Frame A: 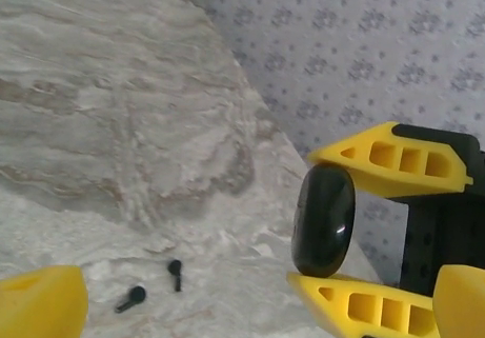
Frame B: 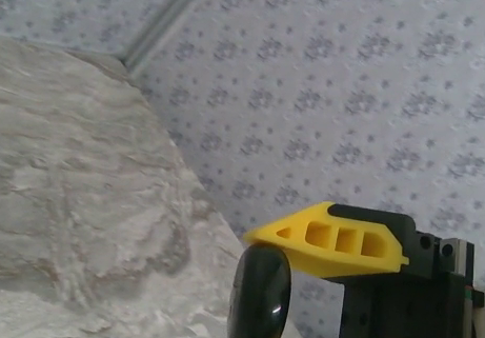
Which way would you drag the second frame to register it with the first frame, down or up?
Up
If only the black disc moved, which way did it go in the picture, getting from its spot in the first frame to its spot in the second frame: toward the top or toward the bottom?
Toward the bottom
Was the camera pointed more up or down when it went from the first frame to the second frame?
Up
